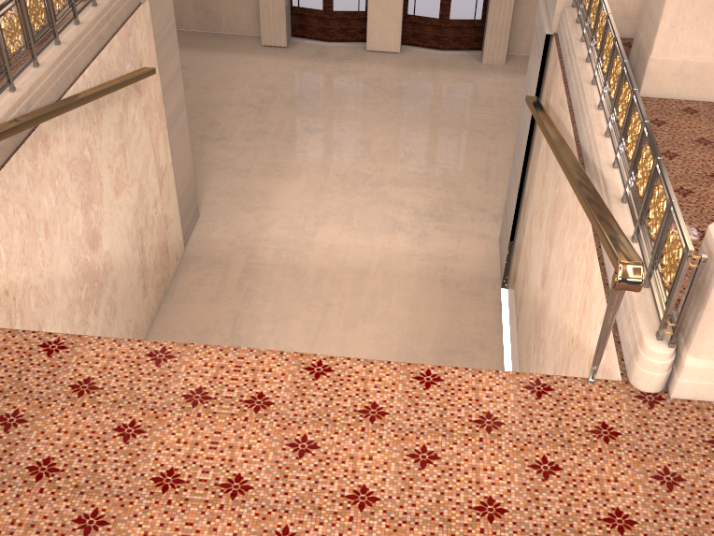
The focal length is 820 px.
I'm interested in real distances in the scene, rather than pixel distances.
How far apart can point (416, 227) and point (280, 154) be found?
2662 mm

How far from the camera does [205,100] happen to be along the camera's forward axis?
1388 cm

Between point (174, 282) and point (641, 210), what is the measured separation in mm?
6375

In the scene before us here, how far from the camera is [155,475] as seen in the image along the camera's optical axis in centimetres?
363

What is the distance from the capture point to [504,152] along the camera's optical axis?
12749 mm

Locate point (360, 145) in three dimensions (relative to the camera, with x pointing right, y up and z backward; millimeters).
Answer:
(55, 1810, -12778)

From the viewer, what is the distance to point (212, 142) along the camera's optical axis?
41.7 feet

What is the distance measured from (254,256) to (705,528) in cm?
753

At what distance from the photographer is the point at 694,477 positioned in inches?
145

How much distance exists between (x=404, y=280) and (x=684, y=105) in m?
3.97

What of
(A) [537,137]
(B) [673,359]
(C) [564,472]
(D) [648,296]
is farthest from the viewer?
(A) [537,137]

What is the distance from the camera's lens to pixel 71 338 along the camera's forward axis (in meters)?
4.39

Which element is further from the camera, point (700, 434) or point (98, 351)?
point (98, 351)

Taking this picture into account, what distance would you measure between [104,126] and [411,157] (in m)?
5.78

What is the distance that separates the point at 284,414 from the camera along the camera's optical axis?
13.0 ft

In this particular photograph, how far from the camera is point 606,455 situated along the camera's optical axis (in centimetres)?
378

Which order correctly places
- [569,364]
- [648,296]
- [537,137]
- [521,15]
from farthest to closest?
1. [521,15]
2. [537,137]
3. [569,364]
4. [648,296]

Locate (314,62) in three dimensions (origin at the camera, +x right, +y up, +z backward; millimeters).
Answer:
(-741, 3581, -15279)

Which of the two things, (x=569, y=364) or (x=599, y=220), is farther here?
(x=569, y=364)

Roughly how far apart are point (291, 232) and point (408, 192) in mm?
1907

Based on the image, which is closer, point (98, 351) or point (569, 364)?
point (98, 351)

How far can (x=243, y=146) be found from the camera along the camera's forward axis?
1264cm

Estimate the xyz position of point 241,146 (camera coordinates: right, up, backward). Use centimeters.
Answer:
(-170, 177, -1265)
